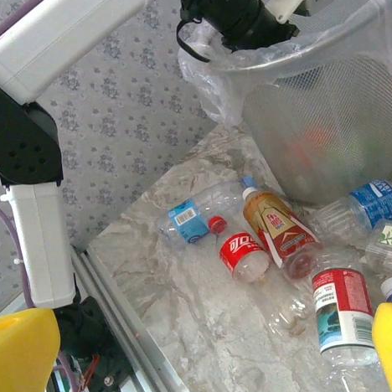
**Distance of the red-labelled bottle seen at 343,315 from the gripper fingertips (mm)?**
Approx. 307 mm

